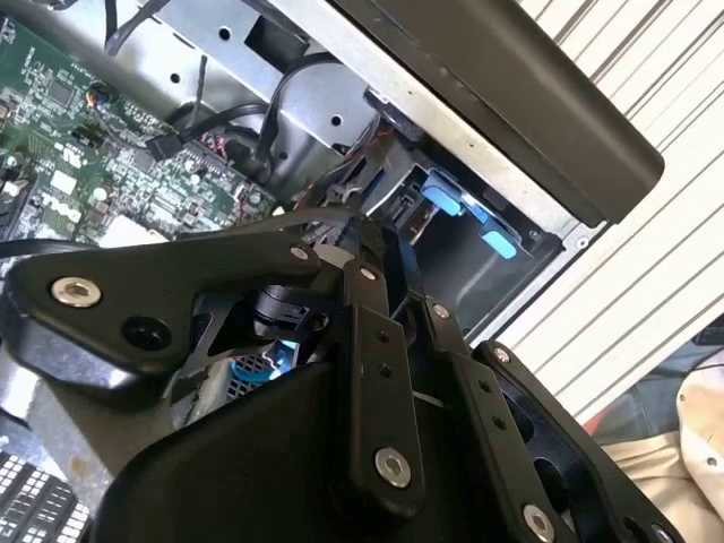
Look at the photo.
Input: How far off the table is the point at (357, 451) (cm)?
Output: 27.3 centimeters
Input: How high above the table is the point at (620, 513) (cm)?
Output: 27.1 centimeters
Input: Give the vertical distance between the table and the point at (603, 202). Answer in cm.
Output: 16.6 centimeters
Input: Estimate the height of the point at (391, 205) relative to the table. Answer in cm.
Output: 14.2 centimeters
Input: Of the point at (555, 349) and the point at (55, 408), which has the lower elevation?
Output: the point at (555, 349)
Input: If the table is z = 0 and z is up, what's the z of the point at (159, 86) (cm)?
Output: 0.0 centimeters
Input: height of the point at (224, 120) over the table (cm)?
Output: 2.0 centimeters
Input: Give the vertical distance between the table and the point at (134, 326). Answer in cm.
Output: 25.7 centimeters
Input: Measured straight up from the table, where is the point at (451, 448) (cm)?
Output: 26.2 centimeters
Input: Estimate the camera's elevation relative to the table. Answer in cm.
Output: 31.9 centimeters
